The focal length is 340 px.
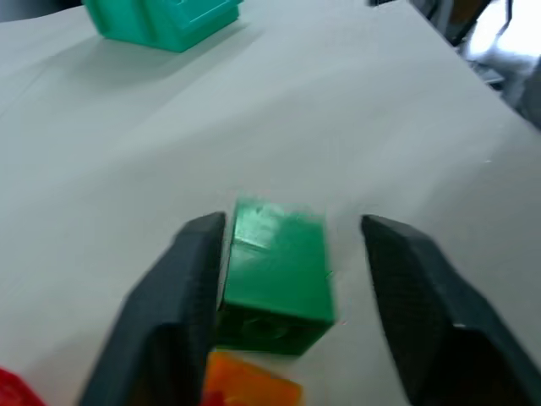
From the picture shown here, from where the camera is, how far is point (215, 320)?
8.9 centimetres

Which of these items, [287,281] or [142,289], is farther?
[287,281]

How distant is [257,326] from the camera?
3.96 inches

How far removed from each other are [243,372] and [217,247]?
0.043 metres

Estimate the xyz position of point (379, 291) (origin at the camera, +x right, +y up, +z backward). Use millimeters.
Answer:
(30, -24, -91)

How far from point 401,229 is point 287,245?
0.038 meters

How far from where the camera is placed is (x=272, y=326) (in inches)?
3.93

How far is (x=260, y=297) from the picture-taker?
3.71 inches

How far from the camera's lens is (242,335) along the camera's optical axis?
0.106 metres

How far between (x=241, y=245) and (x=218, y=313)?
0.022 m

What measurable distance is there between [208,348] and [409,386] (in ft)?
0.151

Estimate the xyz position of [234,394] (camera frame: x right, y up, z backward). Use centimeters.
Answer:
(-1.1, -5.7, -9.9)

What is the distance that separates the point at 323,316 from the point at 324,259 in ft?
0.067

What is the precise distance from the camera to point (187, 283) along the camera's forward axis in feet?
0.214

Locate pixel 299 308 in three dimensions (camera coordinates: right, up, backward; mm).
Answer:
(8, -30, -95)

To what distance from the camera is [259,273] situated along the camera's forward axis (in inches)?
3.92

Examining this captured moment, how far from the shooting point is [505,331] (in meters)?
0.062

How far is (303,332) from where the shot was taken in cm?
10.2

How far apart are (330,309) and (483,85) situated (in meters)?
0.248
